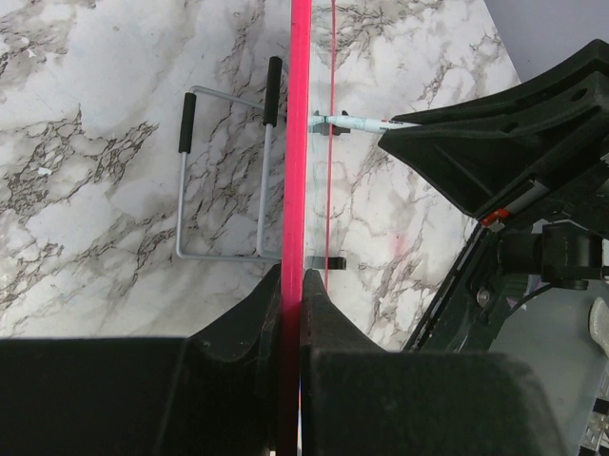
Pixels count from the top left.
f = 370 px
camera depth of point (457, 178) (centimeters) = 23.9
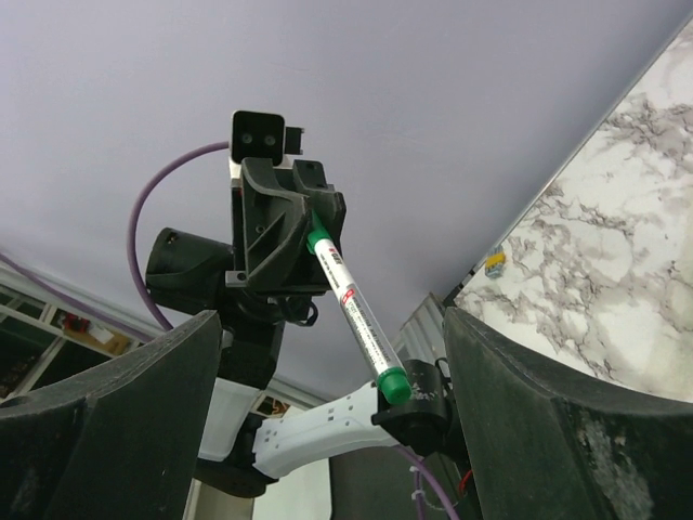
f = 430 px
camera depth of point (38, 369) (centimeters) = 219.5
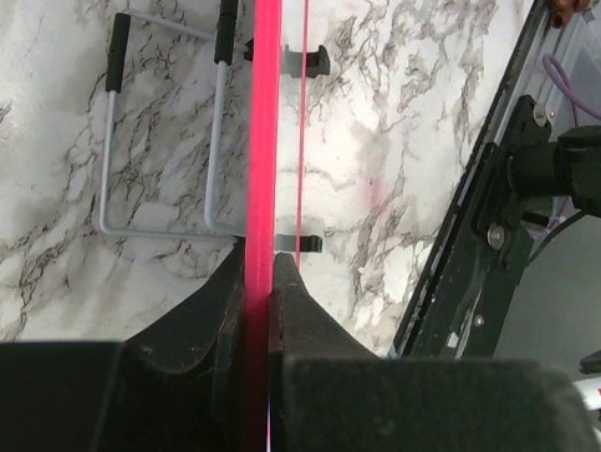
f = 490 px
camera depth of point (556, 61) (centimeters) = 61.9
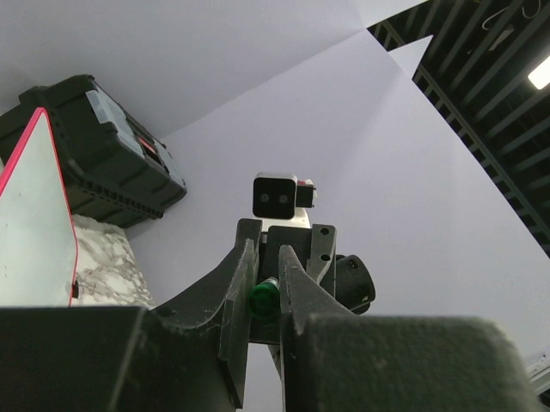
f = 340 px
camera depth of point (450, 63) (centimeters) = 332.2
